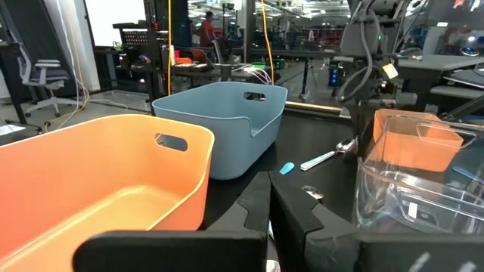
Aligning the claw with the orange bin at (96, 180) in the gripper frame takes 21.7 centimeters left and 11.5 centimeters down.
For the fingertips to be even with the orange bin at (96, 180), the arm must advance 20.2 centimeters.
